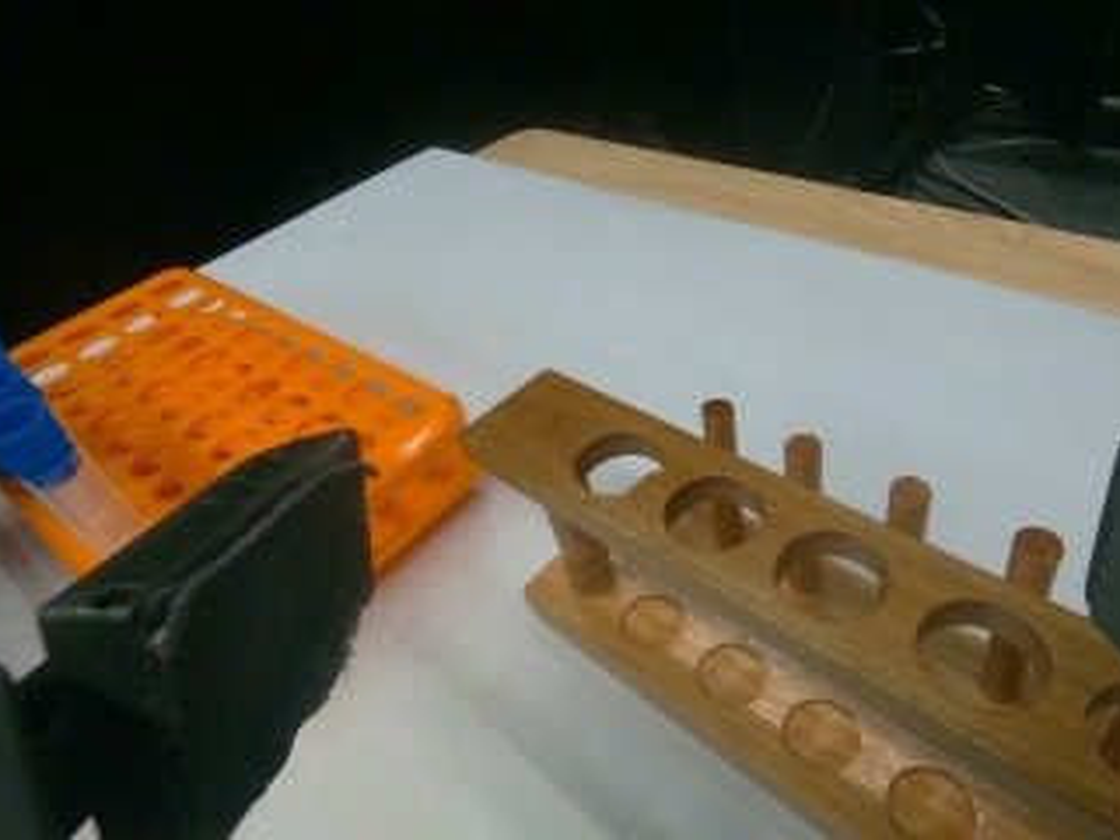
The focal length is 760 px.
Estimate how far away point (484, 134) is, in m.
1.50
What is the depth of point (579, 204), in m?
0.50
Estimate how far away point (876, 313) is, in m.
0.36
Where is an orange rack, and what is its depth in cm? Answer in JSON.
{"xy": [183, 376], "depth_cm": 32.1}
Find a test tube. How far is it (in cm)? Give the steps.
Position in the image: (19, 435)
Opposite edges: (39, 496), (79, 452)
Apparent size = sqrt((79 - 39)^2 + (496 - 452)^2) = 59 px
Real size: about 1.4 cm
Depth = focal length * real size / apparent size = 760 * 1.4 / 59 = 18.0 cm
